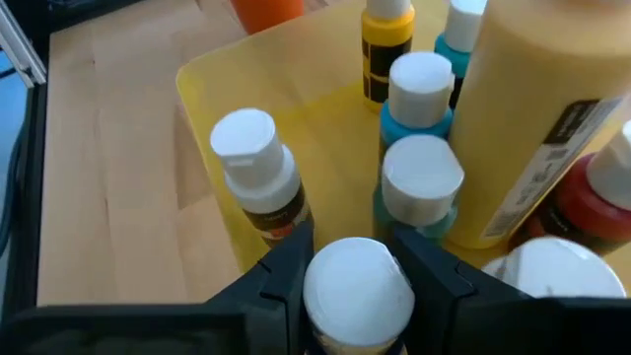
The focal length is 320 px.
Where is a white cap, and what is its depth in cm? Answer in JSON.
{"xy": [421, 171], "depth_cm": 10.8}
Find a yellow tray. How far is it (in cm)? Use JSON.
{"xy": [288, 73], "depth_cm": 25.3}
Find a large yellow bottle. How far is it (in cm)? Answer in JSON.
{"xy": [546, 87], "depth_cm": 8.9}
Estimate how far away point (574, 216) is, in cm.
12.6
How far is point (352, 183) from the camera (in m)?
0.228
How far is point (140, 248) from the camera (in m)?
0.224
